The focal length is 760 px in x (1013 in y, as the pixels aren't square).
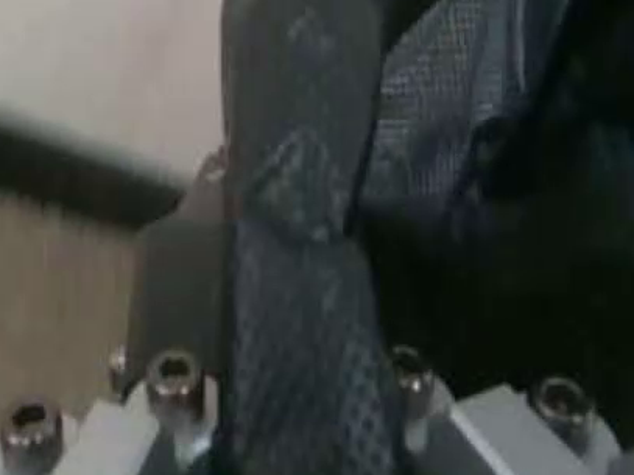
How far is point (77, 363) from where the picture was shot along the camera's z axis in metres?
0.490

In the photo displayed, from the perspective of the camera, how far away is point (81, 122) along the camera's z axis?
0.496 metres

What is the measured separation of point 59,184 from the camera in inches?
20.51

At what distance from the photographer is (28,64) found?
461mm

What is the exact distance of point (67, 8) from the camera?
1.430 feet

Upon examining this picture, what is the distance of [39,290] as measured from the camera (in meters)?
0.496

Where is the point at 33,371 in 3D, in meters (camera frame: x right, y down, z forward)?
(-0.181, 0.065, 0.469)

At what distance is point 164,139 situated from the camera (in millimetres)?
516

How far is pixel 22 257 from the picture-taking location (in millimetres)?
499

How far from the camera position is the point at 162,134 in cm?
51.3
